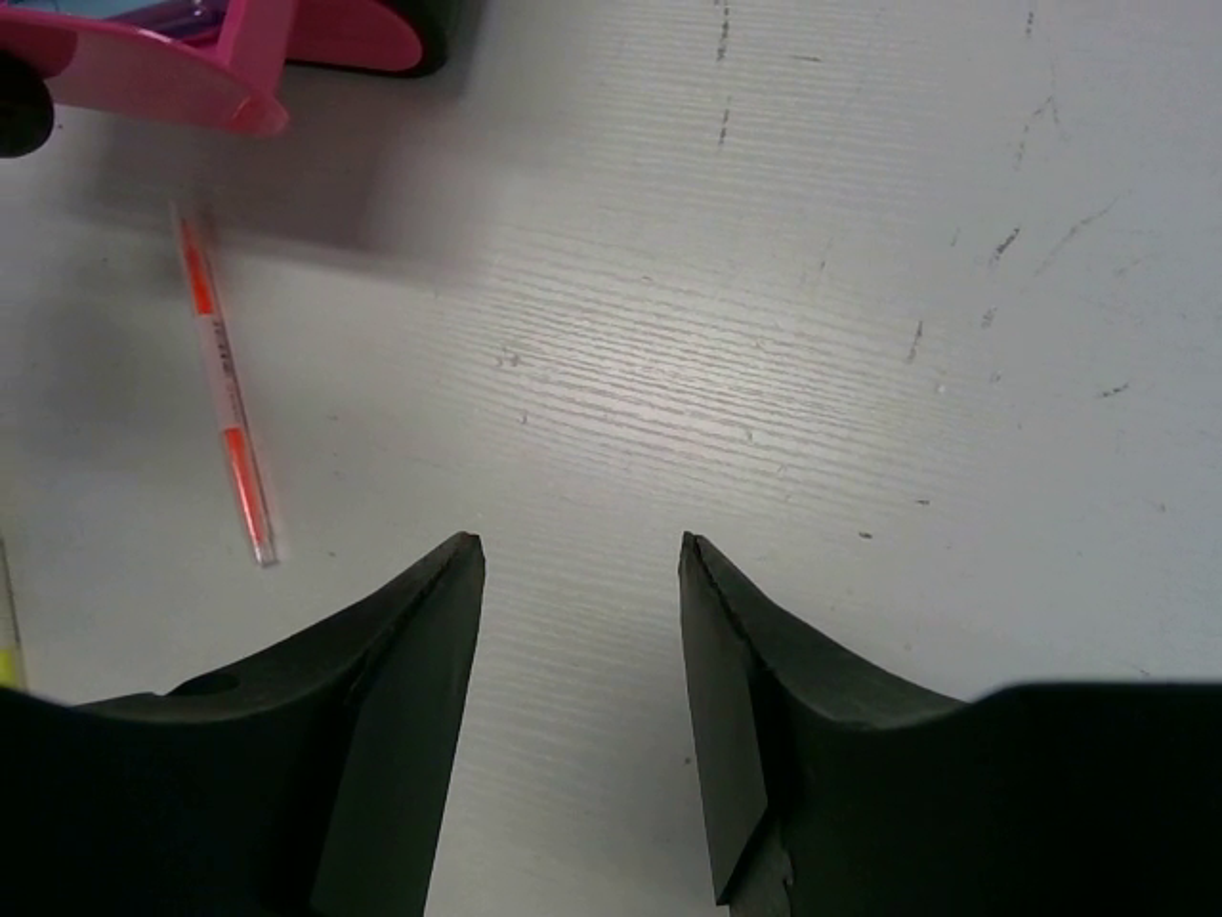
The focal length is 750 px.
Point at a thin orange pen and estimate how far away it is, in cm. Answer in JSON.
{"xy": [210, 319], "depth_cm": 30.2}
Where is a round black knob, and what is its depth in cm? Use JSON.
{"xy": [31, 109], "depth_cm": 21.5}
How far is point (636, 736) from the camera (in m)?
0.261
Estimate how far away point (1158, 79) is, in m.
0.250
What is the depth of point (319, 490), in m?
0.290
